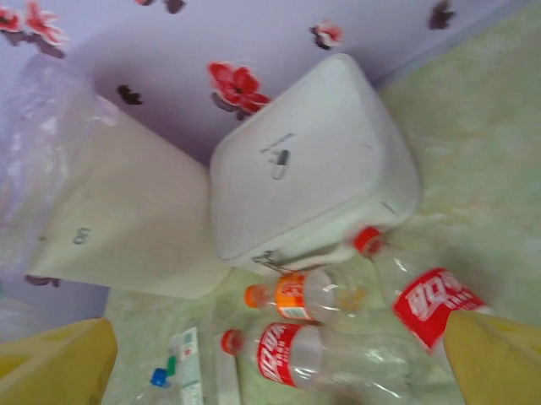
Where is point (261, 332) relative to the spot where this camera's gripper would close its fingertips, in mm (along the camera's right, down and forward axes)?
(-15, 111, 282)

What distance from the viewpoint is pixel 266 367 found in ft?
1.131

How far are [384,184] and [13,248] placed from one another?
0.371 metres

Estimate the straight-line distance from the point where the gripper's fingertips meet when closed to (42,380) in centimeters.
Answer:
5.5

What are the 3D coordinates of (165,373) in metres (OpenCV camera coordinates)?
(-0.159, 0.253, 0.484)

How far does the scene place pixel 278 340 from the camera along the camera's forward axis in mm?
345

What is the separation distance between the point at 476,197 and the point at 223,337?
0.336 m

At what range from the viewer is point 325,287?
1.138 feet

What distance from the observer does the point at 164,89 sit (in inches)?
20.29

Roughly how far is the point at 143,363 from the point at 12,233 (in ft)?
1.235

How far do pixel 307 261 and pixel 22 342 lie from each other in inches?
12.23

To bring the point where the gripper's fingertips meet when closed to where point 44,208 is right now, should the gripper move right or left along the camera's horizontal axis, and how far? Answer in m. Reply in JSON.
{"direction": "left", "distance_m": 0.225}

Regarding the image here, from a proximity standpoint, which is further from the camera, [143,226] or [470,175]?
[143,226]

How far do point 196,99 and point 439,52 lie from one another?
0.361 m

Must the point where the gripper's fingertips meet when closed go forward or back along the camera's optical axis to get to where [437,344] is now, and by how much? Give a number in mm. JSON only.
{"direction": "forward", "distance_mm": 158}

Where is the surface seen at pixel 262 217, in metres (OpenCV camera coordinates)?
(-0.012, 0.017, 0.393)

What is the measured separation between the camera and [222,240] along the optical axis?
422 millimetres

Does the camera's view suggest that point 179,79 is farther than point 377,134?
Yes

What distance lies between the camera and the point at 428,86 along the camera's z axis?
0.419 meters

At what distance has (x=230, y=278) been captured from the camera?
1.721ft

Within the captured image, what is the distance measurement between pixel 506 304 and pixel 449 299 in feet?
0.218

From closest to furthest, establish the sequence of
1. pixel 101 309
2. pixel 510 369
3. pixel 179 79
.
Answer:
pixel 510 369 → pixel 179 79 → pixel 101 309

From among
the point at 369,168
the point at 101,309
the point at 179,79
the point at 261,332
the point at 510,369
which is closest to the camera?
the point at 510,369

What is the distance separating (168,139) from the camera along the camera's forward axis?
61.0cm

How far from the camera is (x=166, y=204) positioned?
1.383 feet

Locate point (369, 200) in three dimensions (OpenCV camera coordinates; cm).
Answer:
(9.4, -0.3, 31.9)

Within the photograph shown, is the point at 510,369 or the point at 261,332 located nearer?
the point at 510,369
